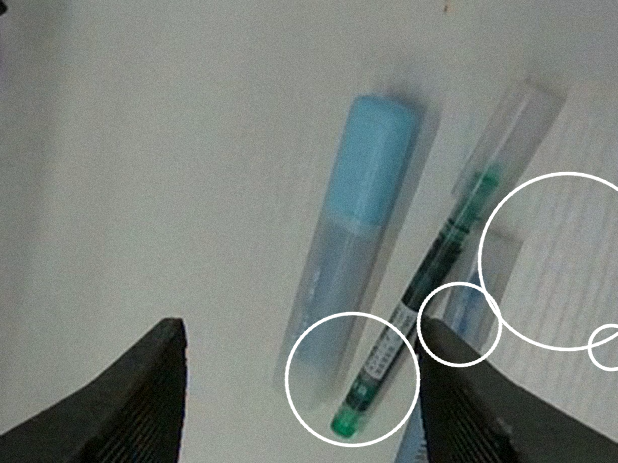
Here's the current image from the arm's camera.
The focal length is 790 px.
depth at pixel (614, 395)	9.2 in
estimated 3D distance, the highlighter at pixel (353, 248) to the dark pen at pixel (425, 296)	1.2 in
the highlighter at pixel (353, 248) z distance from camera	10.8 in
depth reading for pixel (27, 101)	16.4 in
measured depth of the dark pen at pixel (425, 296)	10.4 in
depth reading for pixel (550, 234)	9.7 in
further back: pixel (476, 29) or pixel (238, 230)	Pixel (238, 230)
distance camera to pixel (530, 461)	3.2 in
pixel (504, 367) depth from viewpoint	10.1 in
